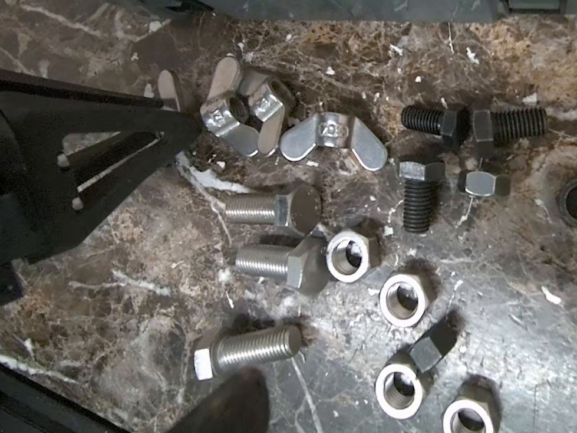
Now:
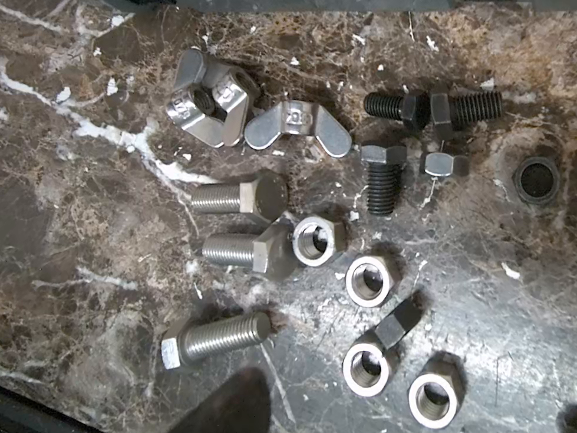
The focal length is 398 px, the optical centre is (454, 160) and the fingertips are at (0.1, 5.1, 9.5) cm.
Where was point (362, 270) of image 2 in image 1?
[396, 288]
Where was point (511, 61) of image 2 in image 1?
[556, 75]
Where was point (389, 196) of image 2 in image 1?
[425, 213]
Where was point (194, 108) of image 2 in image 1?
[229, 116]
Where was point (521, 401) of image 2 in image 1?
[559, 432]
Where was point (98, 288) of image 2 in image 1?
[132, 292]
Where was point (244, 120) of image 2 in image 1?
[279, 131]
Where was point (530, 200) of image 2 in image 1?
[575, 224]
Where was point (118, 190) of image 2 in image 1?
[152, 196]
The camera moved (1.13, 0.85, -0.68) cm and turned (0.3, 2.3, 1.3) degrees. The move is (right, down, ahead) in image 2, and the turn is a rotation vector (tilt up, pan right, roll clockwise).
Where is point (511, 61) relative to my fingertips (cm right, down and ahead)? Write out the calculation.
In image 1: (556, 75)
Lens distortion: small
With the camera's turn undone = (556, 75) rotated by (-0.3, -2.3, -1.3) degrees = (537, 76)
Parallax in x = 537 - 511 = 26 px
Pixels from centre = 537 - 454 = 83 px
Depth = (focal length * move right - pixels from centre * move ahead) / parallax = (398 * 1.13 - 83 * (-0.68)) / 26 = (449.74 - (-56.44)) / 26 = 506.18 / 26 = 19.5 cm
Right of the camera: about 2.8 cm
Down from the camera: about -4.6 cm
From the fingertips = (right, down, depth) - fingertips = (2.8, -4.6, 19.5) - (0.1, 5.1, 9.5) = (2.7, -9.7, 10.0) cm
If I closed now, would that point be between the fingertips? no
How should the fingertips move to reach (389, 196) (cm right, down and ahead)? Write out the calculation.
In image 1: (425, 213)
Lens distortion: small
With the camera's turn undone = (425, 213) rotated by (-0.3, -2.3, -1.3) degrees = (410, 216)
Parallax in x = 410 - 389 = 21 px
Pixels from centre = 410 - 454 = -44 px
Depth = (focal length * move right - pixels from centre * move ahead) / parallax = (398 * 1.13 - (-44) * (-0.68)) / 21 = (449.74 - 29.92) / 21 = 419.82 / 21 = 20.0 cm
Right of the camera: about -3.3 cm
Down from the camera: about 1.6 cm
From the fingertips = (right, down, depth) - fingertips = (-3.3, 1.6, 20.0) - (0.1, 5.1, 9.5) = (-3.4, -3.5, 10.5) cm
If I closed now, would that point be between the fingertips? no
